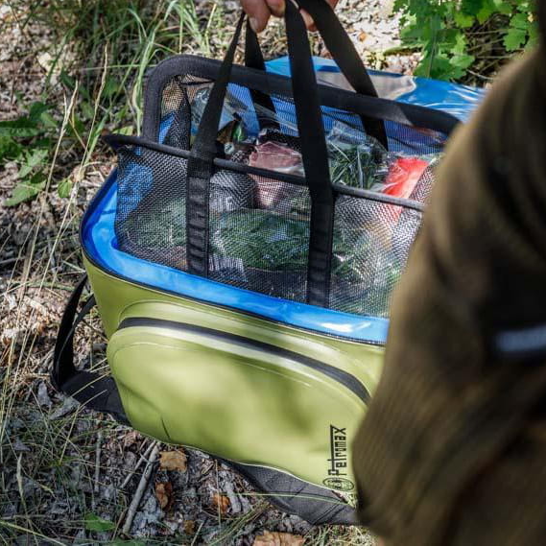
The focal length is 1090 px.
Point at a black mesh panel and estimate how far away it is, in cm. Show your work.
Location: (271, 204)
Edge pixels: (118, 170), (417, 230)
Size in the image = √((417 − 118)² + (230 − 170)²) = 305 px
Physical size ≈ 32.1 cm
Distance = focal length × physical size / size in the image = 1090 × 32.1 / 305 = 114.7 cm
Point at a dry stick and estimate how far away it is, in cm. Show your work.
Location: (141, 486)
Edge pixels: (125, 533), (157, 442)
Size in the image = √((157 − 125)² + (533 − 442)²) = 96 px
Physical size ≈ 11.6 cm
Distance = focal length × physical size / size in the image = 1090 × 11.6 / 96 = 131.7 cm
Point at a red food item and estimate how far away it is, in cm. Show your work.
Location: (404, 177)
Edge pixels: (388, 194), (419, 159)
Size in the image = √((419 − 388)² + (194 − 159)²) = 47 px
Physical size ≈ 4.9 cm
Distance = focal length × physical size / size in the image = 1090 × 4.9 / 47 = 113.6 cm
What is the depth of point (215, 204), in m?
1.14
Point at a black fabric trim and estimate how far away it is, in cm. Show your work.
Location: (262, 171)
Edge pixels: (104, 136), (423, 208)
Size in the image = √((423 − 104)² + (208 − 136)²) = 327 px
Physical size ≈ 33.1 cm
Distance = focal length × physical size / size in the image = 1090 × 33.1 / 327 = 110.3 cm
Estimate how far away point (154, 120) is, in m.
1.20
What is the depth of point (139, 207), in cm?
117.8
